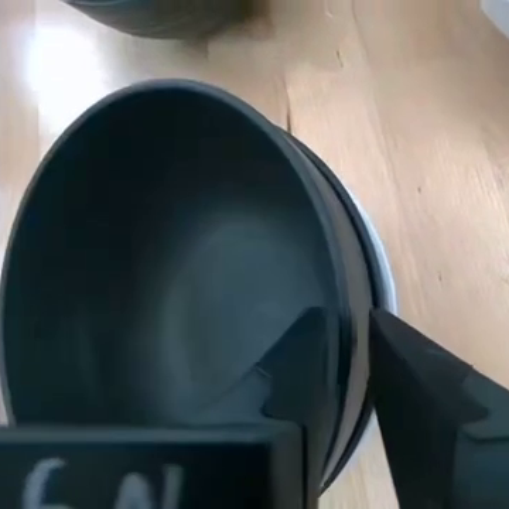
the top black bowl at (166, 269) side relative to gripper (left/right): left
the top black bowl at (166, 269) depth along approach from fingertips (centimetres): 6.2
